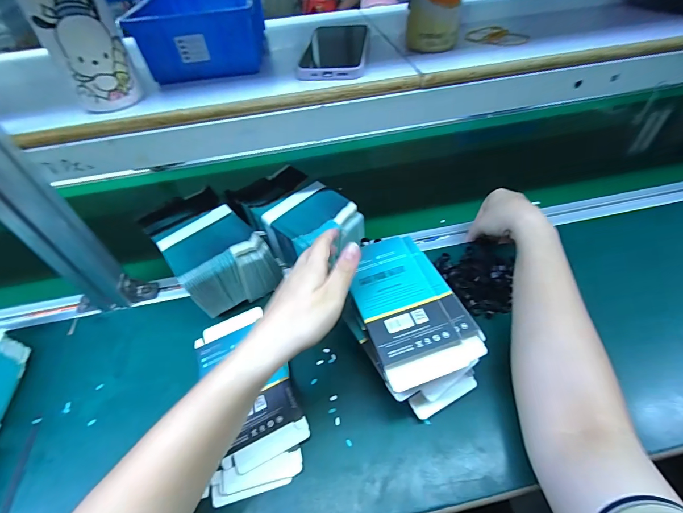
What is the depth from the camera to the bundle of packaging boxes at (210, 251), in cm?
45.8
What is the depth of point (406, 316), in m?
0.33
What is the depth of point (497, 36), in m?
0.41
